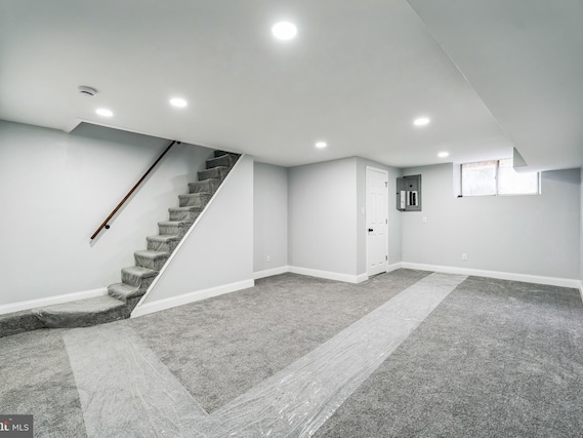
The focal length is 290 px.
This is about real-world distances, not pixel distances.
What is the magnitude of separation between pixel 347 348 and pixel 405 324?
95 cm

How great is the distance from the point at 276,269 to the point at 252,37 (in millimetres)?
4826

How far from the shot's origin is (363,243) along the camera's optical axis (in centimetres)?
544

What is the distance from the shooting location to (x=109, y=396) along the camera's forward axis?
1.97 m

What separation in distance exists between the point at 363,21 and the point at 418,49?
0.49 meters

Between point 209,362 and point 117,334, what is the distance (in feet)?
4.05

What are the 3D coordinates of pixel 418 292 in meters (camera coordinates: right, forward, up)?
(1.96, 4.53, -1.14)

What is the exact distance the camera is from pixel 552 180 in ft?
16.3

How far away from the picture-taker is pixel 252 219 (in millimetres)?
5090

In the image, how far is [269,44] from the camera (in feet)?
5.83

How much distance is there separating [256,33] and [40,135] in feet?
10.6

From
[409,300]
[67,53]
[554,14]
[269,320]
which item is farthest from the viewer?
[409,300]

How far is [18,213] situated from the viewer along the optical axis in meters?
3.26

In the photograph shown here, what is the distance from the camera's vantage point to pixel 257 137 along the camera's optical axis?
393cm

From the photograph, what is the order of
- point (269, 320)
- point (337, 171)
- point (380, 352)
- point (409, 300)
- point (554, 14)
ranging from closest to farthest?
point (554, 14) < point (380, 352) < point (269, 320) < point (409, 300) < point (337, 171)

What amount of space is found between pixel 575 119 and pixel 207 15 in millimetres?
2739

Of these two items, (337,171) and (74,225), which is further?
(337,171)

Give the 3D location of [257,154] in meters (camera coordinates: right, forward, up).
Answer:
(-0.57, 4.92, 1.09)

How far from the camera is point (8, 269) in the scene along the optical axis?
10.5ft

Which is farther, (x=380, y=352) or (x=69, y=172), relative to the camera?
(x=69, y=172)

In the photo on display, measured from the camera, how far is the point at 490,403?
6.21ft

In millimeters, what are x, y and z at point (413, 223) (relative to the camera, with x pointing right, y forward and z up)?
(2730, 6567, -92)

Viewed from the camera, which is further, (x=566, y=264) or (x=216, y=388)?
(x=566, y=264)
